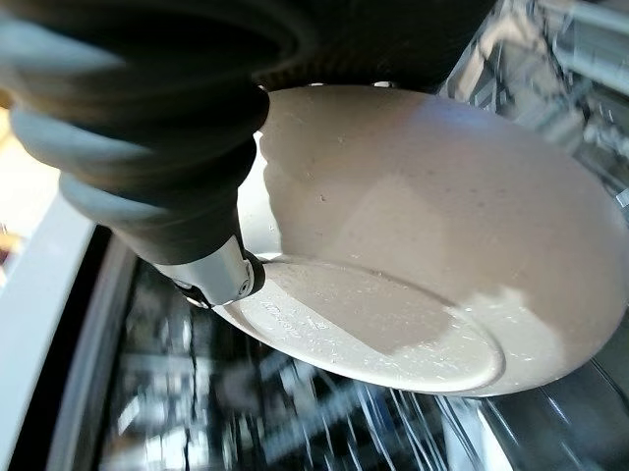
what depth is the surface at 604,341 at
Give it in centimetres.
10.2
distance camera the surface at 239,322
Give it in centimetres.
19.9
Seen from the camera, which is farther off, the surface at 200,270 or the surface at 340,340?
surface at 340,340
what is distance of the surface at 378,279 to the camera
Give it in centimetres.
9.5
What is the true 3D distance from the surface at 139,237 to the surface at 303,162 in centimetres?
5.3
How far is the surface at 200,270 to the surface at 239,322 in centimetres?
11.3
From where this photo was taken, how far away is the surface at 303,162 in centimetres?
9.9
